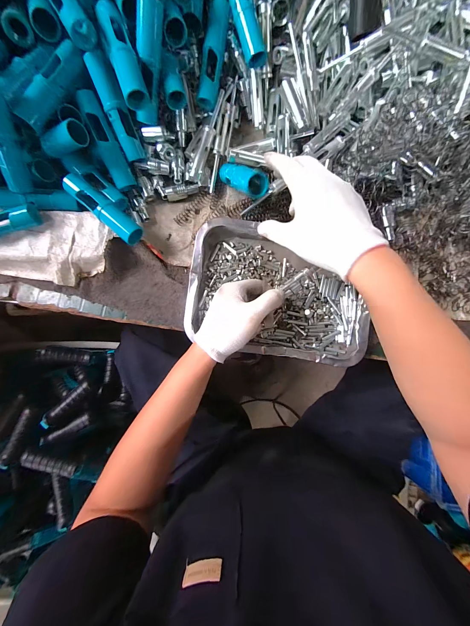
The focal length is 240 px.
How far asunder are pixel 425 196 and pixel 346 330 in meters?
0.244

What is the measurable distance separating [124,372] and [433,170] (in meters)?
0.634

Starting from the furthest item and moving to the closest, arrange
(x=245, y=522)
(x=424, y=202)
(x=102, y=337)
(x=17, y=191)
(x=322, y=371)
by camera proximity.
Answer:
(x=322, y=371) > (x=102, y=337) > (x=424, y=202) > (x=17, y=191) > (x=245, y=522)

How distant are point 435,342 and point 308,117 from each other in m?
0.362

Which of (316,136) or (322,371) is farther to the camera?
(322,371)

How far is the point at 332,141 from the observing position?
0.366 metres

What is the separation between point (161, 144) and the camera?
372 mm

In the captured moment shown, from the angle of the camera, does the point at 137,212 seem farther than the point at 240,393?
No

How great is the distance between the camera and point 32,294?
1.246 feet

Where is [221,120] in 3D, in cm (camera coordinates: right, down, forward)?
(-2.1, -29.9, 37.8)

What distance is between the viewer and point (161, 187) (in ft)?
1.297

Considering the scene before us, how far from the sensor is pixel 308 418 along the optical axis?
52.1 centimetres

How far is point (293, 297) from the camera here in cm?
36.6

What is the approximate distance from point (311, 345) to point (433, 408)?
0.151 metres

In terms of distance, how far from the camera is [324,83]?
1.280 feet

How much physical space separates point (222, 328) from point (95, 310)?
0.721ft

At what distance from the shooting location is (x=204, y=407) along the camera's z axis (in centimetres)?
52.4

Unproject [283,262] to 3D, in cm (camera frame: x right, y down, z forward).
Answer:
(7.4, -7.6, 36.9)

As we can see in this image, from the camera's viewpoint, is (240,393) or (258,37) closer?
(258,37)

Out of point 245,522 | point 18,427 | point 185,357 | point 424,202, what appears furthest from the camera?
point 18,427

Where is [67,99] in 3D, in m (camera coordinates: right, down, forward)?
(-0.221, -0.281, 0.321)

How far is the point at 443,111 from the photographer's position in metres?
0.343

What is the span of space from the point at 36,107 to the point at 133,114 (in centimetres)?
11.4
